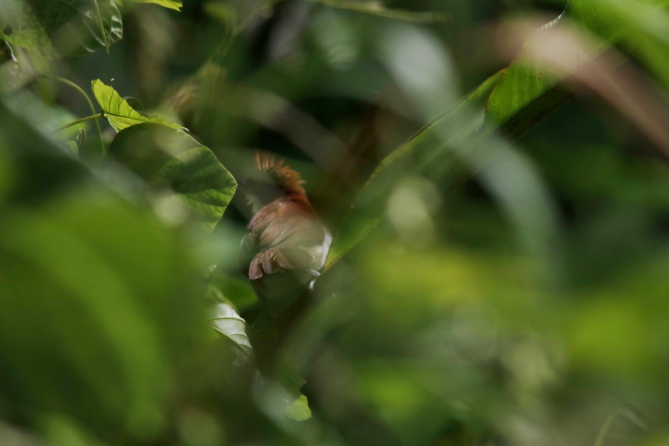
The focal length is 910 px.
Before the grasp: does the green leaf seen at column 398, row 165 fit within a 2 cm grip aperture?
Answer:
No.
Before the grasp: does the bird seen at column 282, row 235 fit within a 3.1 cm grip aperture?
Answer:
No.
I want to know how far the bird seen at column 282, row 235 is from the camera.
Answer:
60.4 cm.
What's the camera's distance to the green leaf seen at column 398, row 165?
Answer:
56.6 cm.
